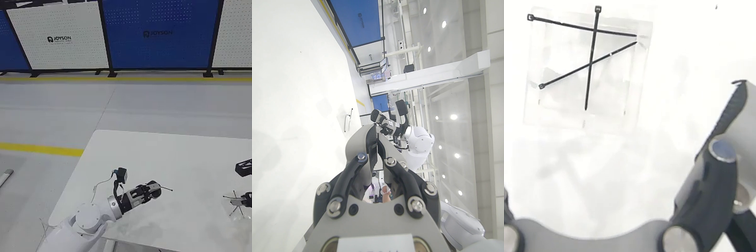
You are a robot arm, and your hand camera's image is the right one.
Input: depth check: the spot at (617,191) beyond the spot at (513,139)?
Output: yes
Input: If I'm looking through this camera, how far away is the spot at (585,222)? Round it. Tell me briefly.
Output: It's about 26 cm away.
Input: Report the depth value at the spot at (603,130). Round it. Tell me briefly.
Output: Approximately 23 cm.
